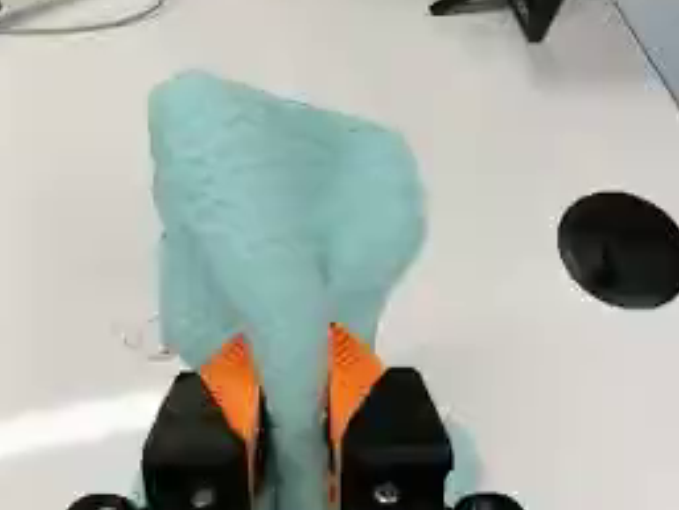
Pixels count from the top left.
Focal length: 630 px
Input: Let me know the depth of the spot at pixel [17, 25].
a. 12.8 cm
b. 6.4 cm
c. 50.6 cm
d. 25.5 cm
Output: c
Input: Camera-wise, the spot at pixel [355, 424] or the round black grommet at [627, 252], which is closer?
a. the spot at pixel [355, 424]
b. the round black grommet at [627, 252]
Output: a
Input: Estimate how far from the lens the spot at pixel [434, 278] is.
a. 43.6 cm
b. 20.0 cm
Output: a
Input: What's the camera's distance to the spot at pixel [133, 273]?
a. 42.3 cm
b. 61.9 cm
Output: a
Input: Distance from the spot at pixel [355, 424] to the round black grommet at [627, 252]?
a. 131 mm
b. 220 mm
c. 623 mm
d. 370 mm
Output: d
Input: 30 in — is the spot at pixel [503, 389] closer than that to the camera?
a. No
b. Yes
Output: b
